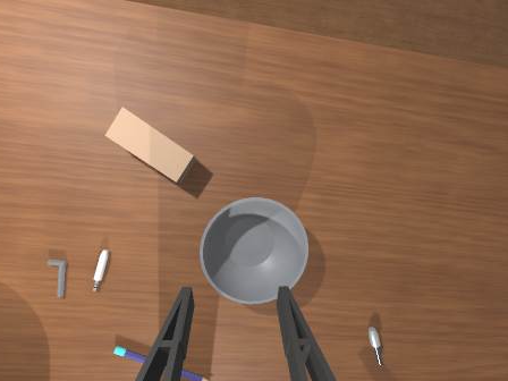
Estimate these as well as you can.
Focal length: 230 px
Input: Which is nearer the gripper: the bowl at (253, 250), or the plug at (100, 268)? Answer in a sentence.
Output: The answer is the bowl.
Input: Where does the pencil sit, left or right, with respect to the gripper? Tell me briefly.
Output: Confirmed: left.
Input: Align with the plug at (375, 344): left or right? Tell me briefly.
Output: Right, that's it.
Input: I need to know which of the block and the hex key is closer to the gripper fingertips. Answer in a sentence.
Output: The block is nearest.
